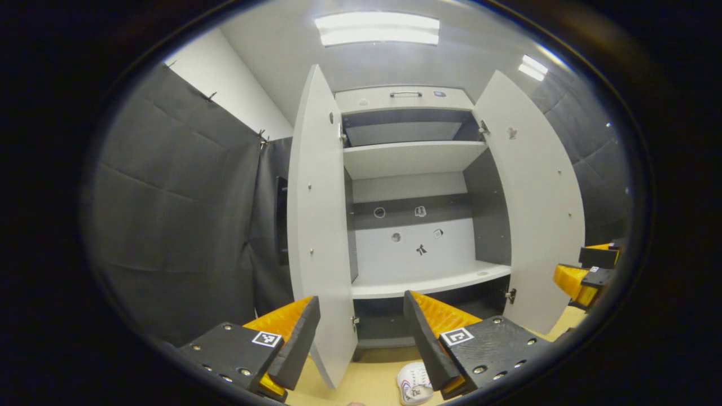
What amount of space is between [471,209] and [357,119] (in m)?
0.589

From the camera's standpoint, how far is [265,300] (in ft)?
2.181

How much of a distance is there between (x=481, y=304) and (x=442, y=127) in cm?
78.6

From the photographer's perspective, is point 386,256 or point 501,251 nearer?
point 501,251

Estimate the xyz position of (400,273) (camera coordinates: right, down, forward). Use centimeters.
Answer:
(14.4, 27.8, 59.1)

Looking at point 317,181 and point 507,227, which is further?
point 507,227

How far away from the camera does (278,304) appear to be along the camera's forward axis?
665 mm

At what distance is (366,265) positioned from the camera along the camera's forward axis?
2.001 ft

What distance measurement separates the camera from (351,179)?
69.0 centimetres

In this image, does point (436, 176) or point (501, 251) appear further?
point (436, 176)

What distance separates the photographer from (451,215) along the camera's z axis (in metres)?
0.623

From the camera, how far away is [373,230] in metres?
0.640

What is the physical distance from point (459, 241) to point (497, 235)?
17.0 cm

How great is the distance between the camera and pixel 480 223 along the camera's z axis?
553 mm

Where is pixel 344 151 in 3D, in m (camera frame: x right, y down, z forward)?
(-0.048, -0.181, 0.516)

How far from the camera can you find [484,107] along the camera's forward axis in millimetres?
423

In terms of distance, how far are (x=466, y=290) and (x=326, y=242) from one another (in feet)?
1.754
